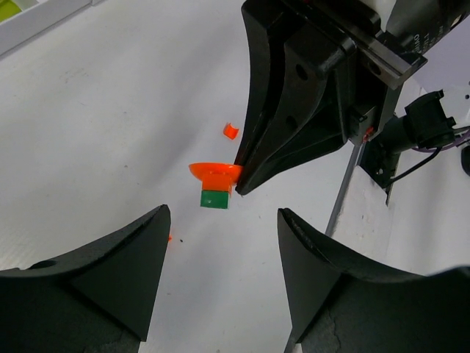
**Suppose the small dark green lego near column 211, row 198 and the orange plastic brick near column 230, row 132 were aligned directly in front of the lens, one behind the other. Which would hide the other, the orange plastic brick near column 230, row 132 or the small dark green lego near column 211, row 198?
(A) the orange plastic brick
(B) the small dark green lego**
B

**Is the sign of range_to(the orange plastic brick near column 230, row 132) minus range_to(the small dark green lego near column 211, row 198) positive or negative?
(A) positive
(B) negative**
A

